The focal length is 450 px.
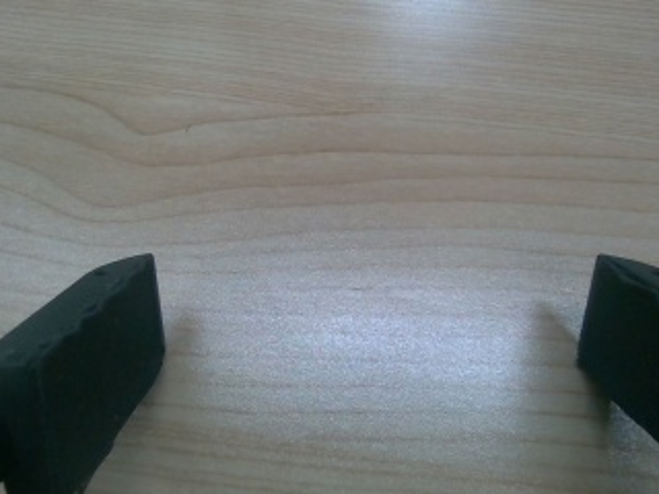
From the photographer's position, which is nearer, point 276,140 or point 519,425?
point 519,425

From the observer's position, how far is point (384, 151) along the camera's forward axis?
122 mm

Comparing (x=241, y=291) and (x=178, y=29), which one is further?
(x=178, y=29)

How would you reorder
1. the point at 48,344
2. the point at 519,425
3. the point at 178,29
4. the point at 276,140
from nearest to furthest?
the point at 48,344, the point at 519,425, the point at 276,140, the point at 178,29

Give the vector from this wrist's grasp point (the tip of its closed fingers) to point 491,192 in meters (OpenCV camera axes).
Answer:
(0.033, -0.023, 0.004)

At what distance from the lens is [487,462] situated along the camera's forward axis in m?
0.09

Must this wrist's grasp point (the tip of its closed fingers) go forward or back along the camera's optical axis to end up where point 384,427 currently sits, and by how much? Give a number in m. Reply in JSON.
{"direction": "back", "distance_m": 0.021}

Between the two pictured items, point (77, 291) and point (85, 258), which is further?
point (85, 258)

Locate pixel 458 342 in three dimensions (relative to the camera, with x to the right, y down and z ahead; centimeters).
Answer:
(2.9, 2.1, 9.9)

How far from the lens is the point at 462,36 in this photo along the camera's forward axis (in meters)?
0.14

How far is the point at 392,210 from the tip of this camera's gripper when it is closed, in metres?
0.02

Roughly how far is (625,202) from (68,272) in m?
0.14

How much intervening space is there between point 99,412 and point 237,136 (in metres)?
0.08

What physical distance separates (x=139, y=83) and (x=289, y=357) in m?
0.10

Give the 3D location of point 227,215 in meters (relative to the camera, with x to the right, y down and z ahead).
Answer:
(-0.026, -0.008, 0.114)

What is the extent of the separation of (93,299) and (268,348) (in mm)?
40

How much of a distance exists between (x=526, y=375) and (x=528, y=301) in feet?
0.06

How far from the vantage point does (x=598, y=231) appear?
111 mm

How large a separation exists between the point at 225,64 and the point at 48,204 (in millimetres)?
65

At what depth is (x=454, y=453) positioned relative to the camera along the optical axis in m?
0.09

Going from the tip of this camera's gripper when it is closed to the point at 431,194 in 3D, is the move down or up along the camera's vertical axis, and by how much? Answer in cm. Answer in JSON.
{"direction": "up", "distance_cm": 2.2}

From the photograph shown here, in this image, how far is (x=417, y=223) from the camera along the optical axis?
4.42 inches

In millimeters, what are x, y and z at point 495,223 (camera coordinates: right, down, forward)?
(42, -6, 112)

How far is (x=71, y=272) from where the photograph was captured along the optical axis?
0.351 feet

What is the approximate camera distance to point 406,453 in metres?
0.09

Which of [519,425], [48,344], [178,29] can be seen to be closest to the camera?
[48,344]

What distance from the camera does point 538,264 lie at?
0.351 ft
